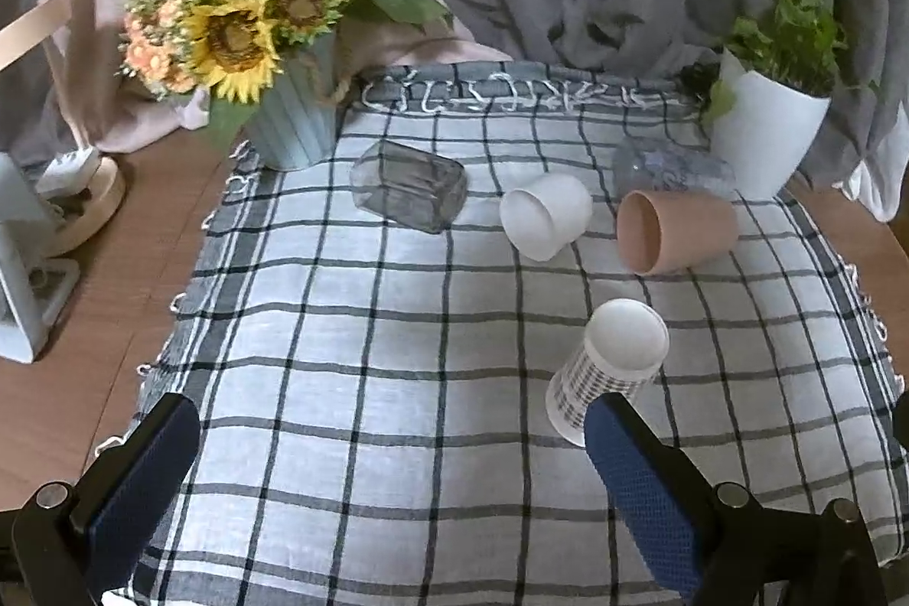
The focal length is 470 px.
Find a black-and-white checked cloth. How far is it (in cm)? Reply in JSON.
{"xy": [397, 432], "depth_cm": 31.5}
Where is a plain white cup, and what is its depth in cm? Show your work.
Position in the image: (548, 215)
Endpoints: (531, 182), (566, 245)
Size in the image = √((566 - 531)² + (245 - 182)²) = 72 px
Physical size ≈ 5.9 cm
Distance from the camera = focal length · physical size / size in the image = 470 · 5.9 / 72 = 38.5 cm
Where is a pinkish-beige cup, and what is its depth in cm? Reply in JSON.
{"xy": [675, 232], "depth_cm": 33.1}
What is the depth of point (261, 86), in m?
0.361
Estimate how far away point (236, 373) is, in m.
0.358
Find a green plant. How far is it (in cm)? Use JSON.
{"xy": [769, 133], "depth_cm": 36.1}
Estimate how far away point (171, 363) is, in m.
0.368
